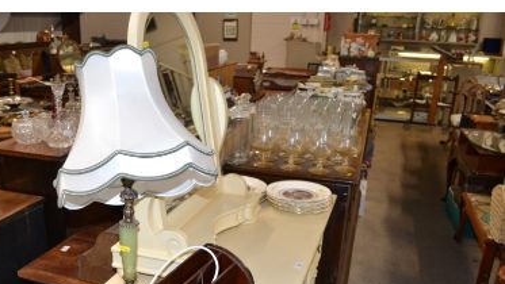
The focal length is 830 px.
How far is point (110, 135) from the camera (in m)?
1.53
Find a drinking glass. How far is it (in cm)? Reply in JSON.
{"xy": [320, 149], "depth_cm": 332.7}
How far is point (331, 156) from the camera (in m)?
3.30
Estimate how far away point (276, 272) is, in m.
2.05
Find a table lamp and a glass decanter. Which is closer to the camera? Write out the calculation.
Table lamp: pixel (127, 152), depth ≈ 150.1 cm
Glass decanter: pixel (58, 118), depth ≈ 330.0 cm
Comparison: 150.1 < 330.0
Closer to the camera: table lamp
